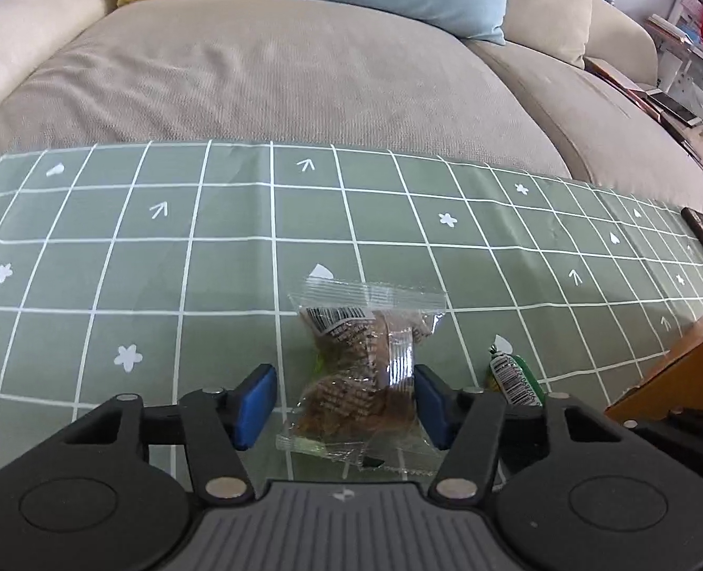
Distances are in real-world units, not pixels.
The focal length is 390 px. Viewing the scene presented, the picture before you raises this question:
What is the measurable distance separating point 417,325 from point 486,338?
0.07 meters

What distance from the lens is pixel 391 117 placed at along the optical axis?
1.162 ft

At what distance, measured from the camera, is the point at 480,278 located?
23.4cm

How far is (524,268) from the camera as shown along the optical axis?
249 mm

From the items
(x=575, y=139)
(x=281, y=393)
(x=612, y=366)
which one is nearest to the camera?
(x=281, y=393)

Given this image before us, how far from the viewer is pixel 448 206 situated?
0.27 meters

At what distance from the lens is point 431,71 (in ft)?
1.44

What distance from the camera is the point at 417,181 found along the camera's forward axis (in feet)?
0.93

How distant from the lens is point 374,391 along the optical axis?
0.446 feet

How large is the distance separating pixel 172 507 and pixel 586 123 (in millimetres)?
673

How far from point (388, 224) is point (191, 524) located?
21.6 cm

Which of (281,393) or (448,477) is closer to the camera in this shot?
(448,477)

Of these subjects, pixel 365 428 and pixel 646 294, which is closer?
pixel 365 428

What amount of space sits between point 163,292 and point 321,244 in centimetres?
9.2

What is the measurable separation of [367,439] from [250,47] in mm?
424

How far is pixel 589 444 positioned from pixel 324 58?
447 millimetres

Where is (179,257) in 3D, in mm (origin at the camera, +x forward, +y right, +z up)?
(196, -92, 15)

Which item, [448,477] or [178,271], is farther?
[178,271]

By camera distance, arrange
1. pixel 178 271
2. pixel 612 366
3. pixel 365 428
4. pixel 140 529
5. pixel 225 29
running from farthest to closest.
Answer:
1. pixel 225 29
2. pixel 612 366
3. pixel 178 271
4. pixel 365 428
5. pixel 140 529

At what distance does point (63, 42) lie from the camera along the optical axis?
1.365 feet

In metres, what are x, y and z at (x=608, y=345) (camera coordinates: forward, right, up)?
(0.223, 0.175, -0.041)

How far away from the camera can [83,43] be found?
0.36m

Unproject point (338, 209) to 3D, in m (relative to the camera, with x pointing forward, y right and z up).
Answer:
(0.245, -0.008, 0.048)
